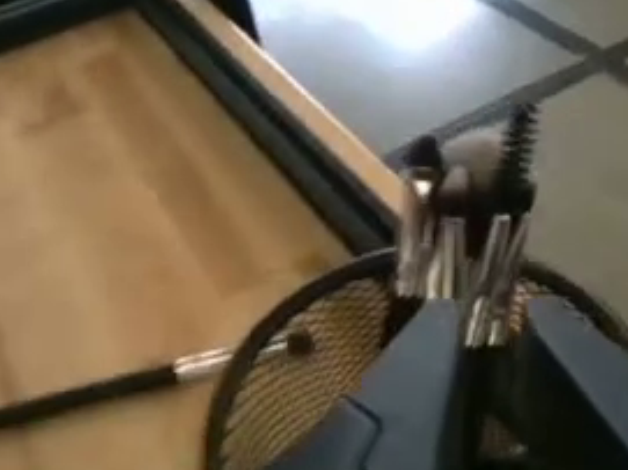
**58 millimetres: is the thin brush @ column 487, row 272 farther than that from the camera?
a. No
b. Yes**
b. Yes

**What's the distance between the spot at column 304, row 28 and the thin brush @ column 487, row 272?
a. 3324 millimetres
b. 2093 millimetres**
b. 2093 millimetres

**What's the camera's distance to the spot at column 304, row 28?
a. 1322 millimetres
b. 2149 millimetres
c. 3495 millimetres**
b. 2149 millimetres

